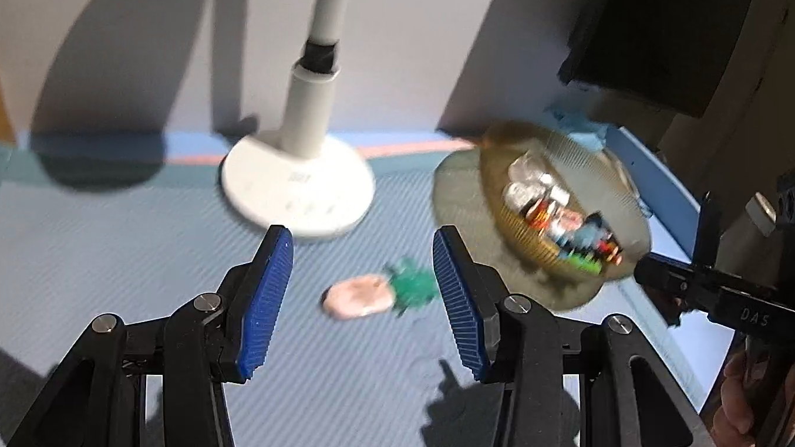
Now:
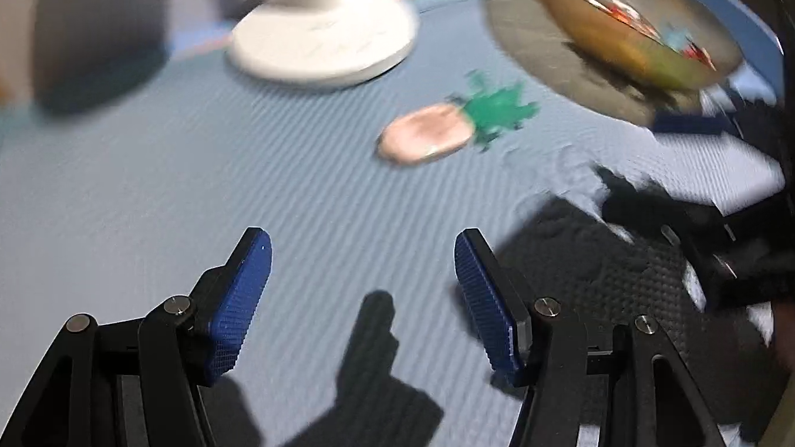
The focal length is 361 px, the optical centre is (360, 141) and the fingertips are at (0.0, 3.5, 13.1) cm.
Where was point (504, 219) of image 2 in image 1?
[401, 371]
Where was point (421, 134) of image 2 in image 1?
[357, 298]
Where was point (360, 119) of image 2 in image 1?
[313, 273]
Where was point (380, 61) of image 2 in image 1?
[338, 228]
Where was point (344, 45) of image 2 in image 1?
[314, 205]
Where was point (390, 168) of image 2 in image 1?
[327, 318]
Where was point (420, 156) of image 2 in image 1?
[352, 314]
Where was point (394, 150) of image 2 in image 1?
[334, 305]
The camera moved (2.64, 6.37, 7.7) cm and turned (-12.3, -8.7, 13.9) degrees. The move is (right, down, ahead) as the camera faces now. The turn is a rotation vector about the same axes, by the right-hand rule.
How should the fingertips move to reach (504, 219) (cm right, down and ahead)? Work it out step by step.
In image 1: (401, 371)
Lens distortion: too large to triangulate
Estimated depth ≈ 18.0 cm
Right of the camera ≈ 7.7 cm
Down from the camera ≈ 4.2 cm
From the fingertips = (right, down, depth) − fingertips = (7.7, 4.2, 18.0) − (0.0, 3.5, 13.1) = (7.7, 0.7, 4.9) cm
Is that point where the fingertips would close? no
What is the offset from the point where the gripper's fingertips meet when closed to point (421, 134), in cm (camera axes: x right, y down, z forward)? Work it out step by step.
In image 1: (357, 298)
Lens distortion: too large to triangulate
Estimated depth ≈ 20.7 cm
Right of the camera = (x − centre x) × depth ÷ focal length = (421 − 360) × 20.7 ÷ 361 = 3.5 cm
Down from the camera = (y − centre y) × depth ÷ focal length = (134 − 141) × 20.7 ÷ 361 = -0.4 cm
From the fingertips = (right, down, depth) − fingertips = (3.5, -0.4, 20.7) − (0.0, 3.5, 13.1) = (3.5, -3.9, 7.6) cm
Is that point where the fingertips would close? no
